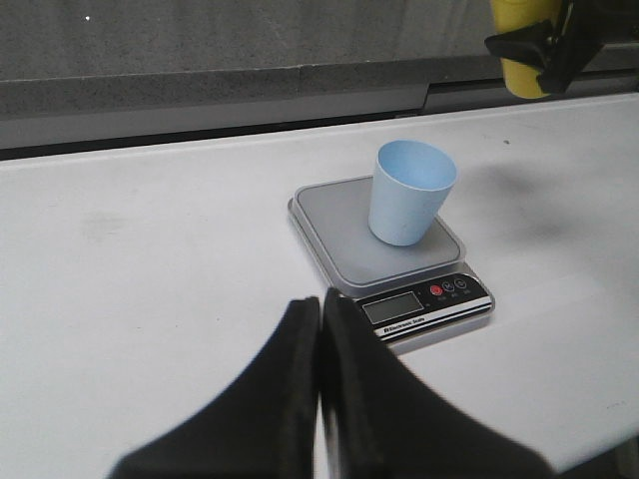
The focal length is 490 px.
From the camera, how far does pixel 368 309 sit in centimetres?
44.0

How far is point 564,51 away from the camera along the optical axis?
0.40 m

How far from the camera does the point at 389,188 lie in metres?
0.43

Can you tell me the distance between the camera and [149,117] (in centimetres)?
59.1

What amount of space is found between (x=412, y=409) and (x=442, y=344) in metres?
0.40

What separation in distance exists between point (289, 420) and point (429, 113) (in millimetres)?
749

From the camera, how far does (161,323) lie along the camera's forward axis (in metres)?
0.42

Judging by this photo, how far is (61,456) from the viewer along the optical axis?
336 mm

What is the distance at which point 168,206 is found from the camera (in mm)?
532

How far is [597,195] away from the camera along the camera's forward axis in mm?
657

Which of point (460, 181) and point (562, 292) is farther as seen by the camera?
point (460, 181)

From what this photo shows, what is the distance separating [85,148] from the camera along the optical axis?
0.59 metres

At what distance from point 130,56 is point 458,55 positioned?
43.7 cm

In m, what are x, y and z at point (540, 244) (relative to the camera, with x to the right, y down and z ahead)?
(0.253, 0.032, 0.566)

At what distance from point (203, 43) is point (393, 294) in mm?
394

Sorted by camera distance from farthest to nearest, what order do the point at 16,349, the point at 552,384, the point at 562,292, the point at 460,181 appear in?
the point at 460,181
the point at 562,292
the point at 552,384
the point at 16,349

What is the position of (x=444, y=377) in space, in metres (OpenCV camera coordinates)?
(0.106, 0.137, 0.421)

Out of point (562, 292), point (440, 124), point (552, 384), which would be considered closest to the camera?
point (552, 384)

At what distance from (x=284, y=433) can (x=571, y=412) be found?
430 millimetres

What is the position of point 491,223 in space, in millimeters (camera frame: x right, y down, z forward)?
(203, 7, 583)

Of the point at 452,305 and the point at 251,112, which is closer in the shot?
the point at 452,305

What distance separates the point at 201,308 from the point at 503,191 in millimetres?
412

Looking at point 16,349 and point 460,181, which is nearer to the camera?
point 16,349
